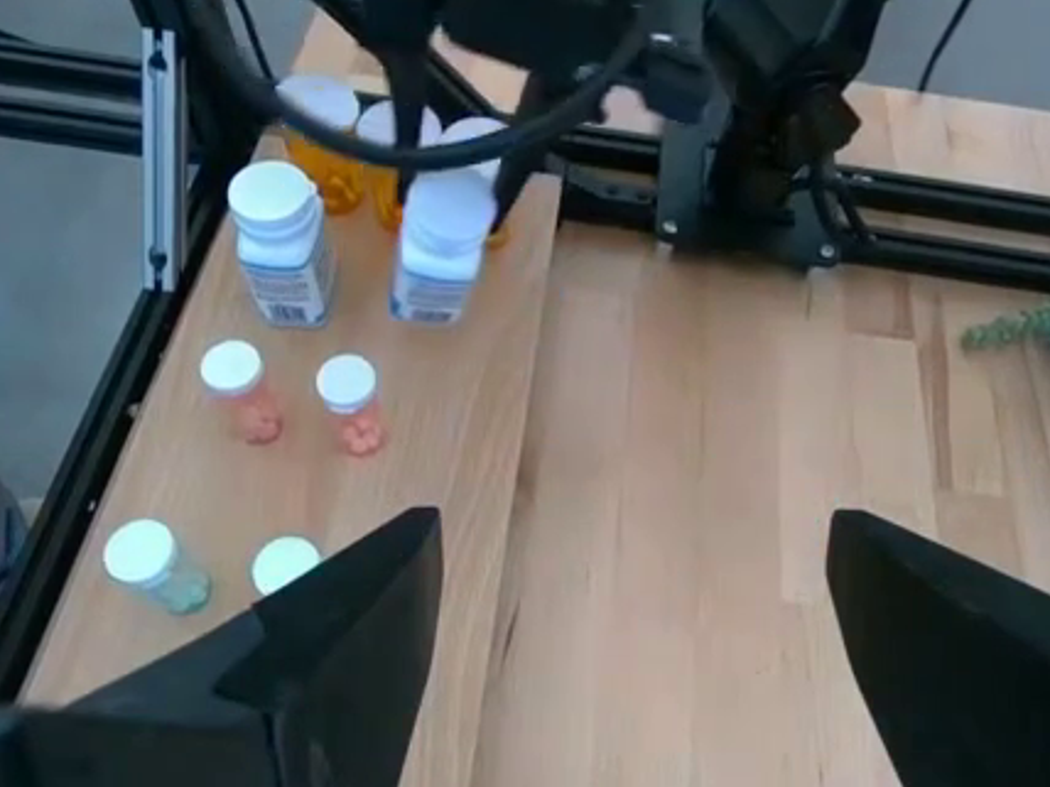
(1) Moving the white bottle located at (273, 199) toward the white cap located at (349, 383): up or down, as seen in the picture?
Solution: down
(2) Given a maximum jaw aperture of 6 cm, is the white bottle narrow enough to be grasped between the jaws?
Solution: yep
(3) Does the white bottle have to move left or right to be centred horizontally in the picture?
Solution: right
